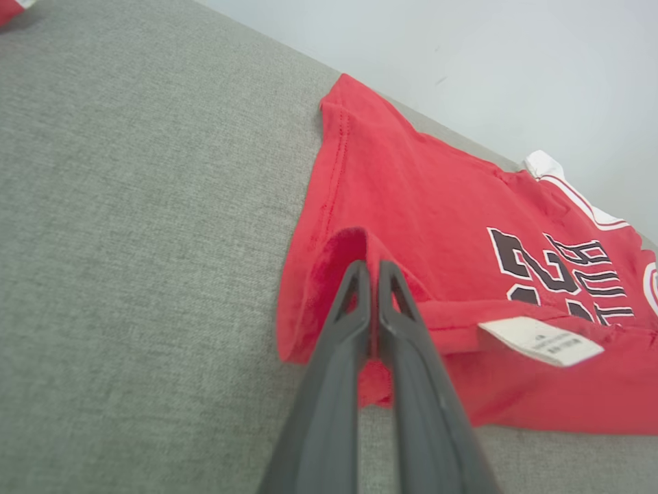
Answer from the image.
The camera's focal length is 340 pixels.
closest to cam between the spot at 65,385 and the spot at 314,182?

spot at 65,385

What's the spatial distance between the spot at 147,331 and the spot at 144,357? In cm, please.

0.9

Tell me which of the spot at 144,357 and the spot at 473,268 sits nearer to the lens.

spot at 144,357

